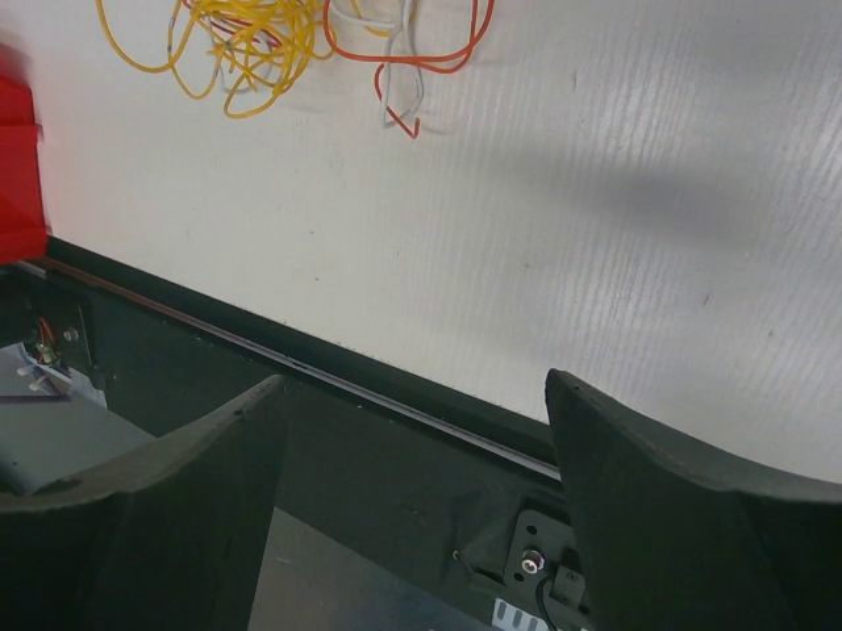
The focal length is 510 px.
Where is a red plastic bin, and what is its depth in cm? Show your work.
Position in the image: (21, 210)
Opposite edges: (23, 86), (23, 258)
Apparent size = 258 - 86 = 172 px
Physical size: about 14.5 cm
Depth = focal length * physical size / apparent size = 510 * 14.5 / 172 = 43.0 cm
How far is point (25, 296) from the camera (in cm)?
48.4
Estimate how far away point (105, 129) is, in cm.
36.8
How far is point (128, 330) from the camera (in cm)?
43.5
